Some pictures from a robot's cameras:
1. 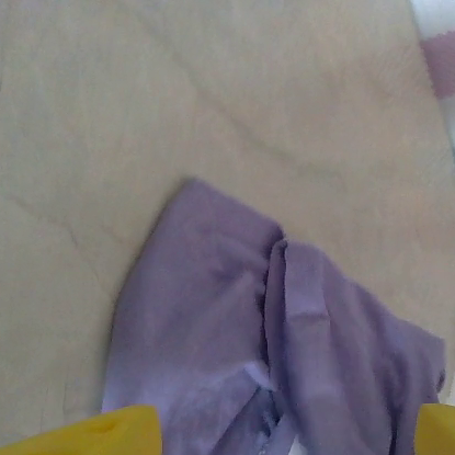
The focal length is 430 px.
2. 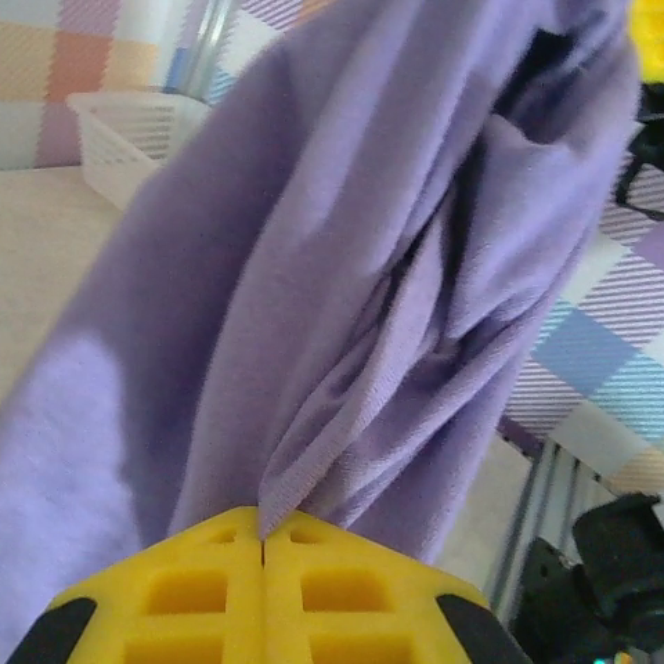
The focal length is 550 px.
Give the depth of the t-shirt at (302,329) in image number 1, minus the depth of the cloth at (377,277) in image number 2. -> 7.4 in
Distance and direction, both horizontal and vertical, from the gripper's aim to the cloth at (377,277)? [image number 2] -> right by 0.7 in, up by 1.6 in
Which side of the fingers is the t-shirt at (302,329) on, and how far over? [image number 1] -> right by 0.4 in
